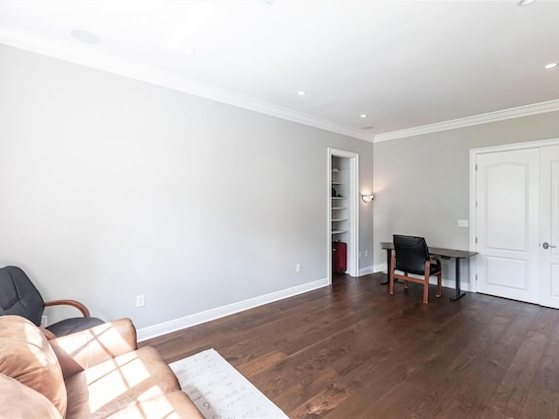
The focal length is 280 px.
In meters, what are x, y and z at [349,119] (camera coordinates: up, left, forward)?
(1.47, -1.16, 4.49)

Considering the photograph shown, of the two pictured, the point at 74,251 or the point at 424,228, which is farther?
the point at 424,228

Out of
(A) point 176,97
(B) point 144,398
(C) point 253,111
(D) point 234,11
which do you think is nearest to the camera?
(B) point 144,398

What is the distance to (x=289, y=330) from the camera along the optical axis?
315 centimetres

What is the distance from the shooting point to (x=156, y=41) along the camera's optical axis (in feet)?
8.03

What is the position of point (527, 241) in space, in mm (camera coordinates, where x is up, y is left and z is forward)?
(-460, -3582, 3836)

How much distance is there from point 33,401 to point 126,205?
202 centimetres

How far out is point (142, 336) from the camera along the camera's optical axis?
2990 millimetres

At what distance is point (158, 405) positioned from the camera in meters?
1.40

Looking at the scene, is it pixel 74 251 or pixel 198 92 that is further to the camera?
pixel 198 92

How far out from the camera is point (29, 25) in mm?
2277

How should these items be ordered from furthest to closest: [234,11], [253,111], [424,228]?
[424,228]
[253,111]
[234,11]

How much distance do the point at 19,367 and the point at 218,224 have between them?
230 centimetres

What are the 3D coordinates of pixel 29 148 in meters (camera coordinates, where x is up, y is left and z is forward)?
(0.51, 2.08, 2.44)

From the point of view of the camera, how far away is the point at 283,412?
1.90 meters

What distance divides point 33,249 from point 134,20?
2044mm

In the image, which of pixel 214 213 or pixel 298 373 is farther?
pixel 214 213

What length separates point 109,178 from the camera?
280 cm

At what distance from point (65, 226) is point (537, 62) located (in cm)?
470

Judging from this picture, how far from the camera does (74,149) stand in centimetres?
263

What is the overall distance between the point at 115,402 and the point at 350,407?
1.48 m

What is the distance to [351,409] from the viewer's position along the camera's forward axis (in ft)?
6.30

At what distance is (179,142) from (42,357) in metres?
2.30
